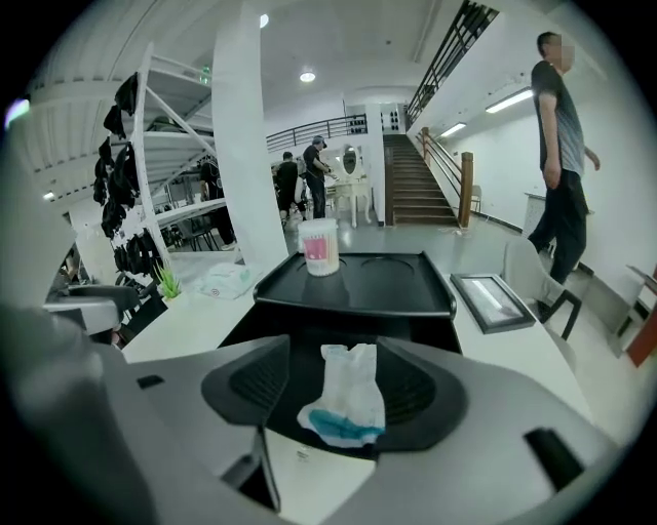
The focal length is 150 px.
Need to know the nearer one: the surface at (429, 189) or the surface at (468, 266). The surface at (468, 266).
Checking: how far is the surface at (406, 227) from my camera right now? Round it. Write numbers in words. Two hundred forty-eight centimetres.
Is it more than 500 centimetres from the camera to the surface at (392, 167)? Nope.
